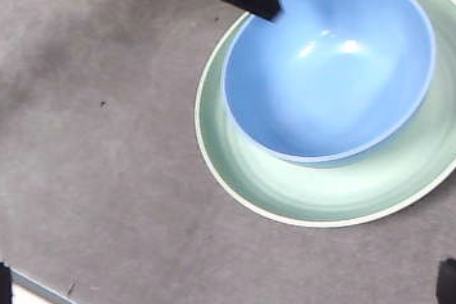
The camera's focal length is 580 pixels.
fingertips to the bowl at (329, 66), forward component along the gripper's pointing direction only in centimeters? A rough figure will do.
Approx. 32 cm.

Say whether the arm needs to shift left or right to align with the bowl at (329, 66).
Right, judging by the image.

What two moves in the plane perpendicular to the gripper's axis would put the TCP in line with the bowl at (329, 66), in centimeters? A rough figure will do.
Move 8 cm right and 3 cm down.

